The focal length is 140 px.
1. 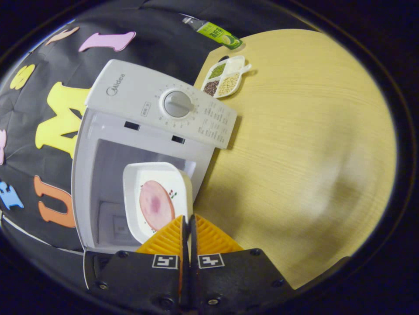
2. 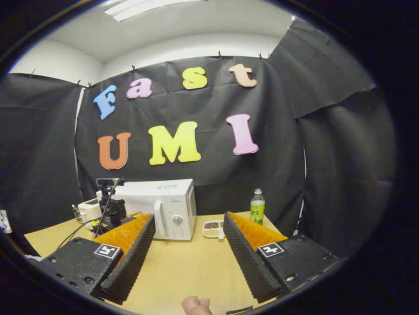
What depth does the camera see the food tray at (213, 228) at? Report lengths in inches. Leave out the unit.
22.6
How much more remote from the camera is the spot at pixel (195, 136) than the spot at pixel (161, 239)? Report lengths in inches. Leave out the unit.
16.1
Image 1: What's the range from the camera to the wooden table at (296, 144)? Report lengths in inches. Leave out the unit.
6.6
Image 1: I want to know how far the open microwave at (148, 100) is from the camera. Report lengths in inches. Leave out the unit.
5.9
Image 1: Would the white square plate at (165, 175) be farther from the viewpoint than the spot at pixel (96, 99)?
Yes.
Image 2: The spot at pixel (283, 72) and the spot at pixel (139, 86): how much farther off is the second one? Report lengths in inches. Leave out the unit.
4.7
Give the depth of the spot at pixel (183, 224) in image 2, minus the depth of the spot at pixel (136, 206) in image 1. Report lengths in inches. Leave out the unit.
10.2
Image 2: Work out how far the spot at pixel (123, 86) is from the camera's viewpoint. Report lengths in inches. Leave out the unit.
34.2
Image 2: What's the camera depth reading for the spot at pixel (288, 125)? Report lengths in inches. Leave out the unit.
33.6
